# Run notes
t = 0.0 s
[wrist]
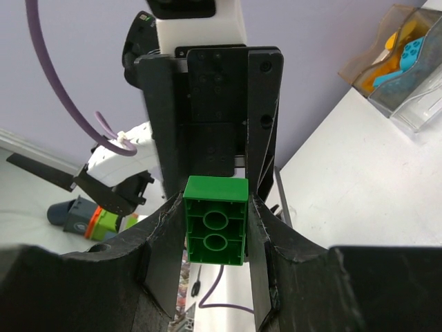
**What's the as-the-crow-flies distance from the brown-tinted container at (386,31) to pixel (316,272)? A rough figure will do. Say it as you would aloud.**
Twenty-seven inches.

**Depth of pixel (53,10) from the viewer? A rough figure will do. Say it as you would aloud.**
Twenty-three inches.

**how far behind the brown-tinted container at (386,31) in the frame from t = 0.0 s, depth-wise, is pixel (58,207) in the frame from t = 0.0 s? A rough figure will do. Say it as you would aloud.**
Eighty-five inches.

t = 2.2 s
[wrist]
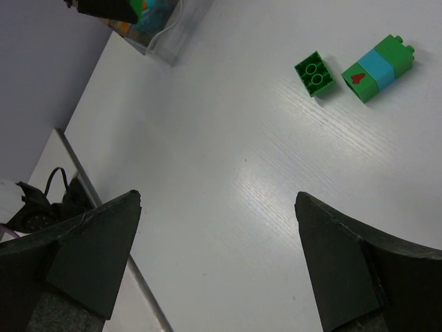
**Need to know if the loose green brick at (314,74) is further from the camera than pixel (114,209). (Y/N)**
Y.

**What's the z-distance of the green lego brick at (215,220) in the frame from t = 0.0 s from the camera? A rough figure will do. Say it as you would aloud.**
Six inches.

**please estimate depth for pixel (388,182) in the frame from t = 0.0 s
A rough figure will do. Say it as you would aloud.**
Eighteen inches.

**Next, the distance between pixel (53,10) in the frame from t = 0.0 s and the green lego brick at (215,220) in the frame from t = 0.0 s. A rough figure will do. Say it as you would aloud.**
Twenty-seven inches.

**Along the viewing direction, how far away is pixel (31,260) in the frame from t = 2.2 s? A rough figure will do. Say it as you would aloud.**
Three inches.

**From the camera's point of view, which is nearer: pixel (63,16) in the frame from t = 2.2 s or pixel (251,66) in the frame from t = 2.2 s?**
Pixel (251,66) in the frame from t = 2.2 s.

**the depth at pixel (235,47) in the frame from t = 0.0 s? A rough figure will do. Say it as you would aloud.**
Seven inches.

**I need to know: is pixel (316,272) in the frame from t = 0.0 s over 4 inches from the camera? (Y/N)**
N.

